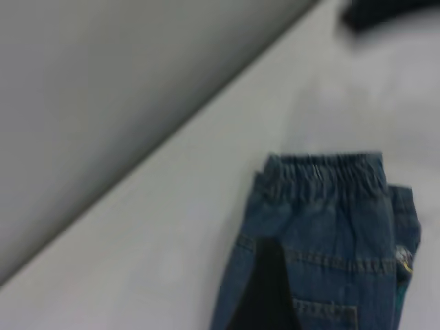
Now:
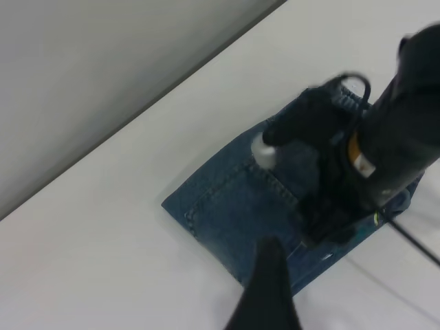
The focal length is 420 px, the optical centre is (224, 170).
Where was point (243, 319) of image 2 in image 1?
on the gripper
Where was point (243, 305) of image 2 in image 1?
on the gripper
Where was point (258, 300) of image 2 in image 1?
on the gripper
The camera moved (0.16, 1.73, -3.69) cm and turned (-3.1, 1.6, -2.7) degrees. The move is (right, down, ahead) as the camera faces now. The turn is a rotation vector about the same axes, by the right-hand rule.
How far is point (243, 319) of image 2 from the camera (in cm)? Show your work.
In image 1: it moves with the camera, so can't triangulate
Estimated depth ≈ 8.6 cm
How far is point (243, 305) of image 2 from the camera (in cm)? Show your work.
In image 1: it moves with the camera, so can't triangulate
Estimated depth ≈ 9.2 cm
